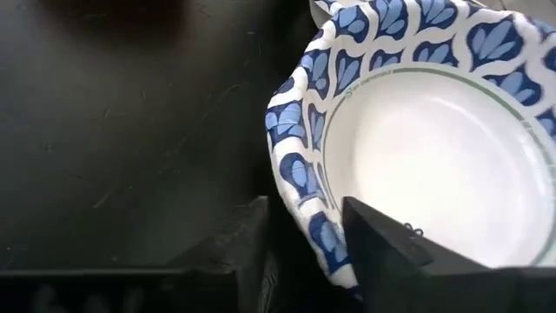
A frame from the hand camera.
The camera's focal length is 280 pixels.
[INFO] the bowl at column 410, row 117 side-to-side offset: Right by 66 millimetres
[INFO] gripper advance to level with the bowl at column 410, row 117: 67 millimetres
